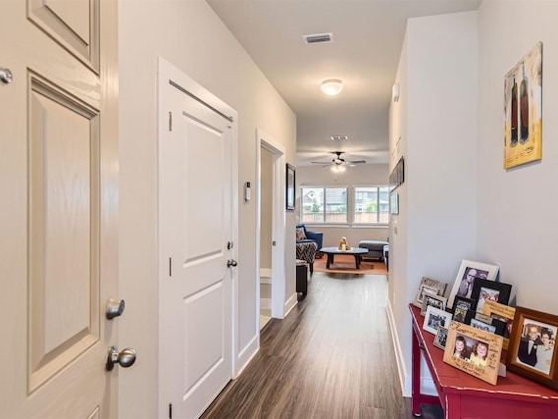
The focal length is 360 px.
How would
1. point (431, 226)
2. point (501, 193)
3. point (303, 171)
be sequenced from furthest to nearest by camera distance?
point (303, 171), point (431, 226), point (501, 193)

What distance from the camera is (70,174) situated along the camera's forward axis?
2.54 feet

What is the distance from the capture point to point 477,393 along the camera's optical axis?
4.06 ft

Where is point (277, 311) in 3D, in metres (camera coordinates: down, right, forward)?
(1.20, -0.02, 4.28)

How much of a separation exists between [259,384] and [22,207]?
2.40 metres

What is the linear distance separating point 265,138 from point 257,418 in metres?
2.31

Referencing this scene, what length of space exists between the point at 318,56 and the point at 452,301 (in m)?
2.18

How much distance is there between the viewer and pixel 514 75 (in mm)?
1703

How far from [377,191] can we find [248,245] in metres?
7.74

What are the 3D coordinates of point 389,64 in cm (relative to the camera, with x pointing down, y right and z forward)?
(-128, 98, 319)

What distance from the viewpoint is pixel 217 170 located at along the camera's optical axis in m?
2.37

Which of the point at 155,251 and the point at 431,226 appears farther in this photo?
the point at 431,226

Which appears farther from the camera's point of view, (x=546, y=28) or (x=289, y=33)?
(x=289, y=33)

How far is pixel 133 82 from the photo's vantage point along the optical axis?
1581 mm

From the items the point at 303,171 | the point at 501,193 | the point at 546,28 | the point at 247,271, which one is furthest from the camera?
the point at 303,171

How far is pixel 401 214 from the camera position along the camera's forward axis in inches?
112

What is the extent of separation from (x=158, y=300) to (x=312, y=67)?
2477 mm

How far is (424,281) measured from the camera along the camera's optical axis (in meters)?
2.28

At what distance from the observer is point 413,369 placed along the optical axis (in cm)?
228

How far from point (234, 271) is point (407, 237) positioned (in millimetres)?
1236

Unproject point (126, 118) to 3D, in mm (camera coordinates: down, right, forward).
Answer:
(-382, -640, 1525)

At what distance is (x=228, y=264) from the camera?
255 cm

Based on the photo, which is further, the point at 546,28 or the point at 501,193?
the point at 501,193
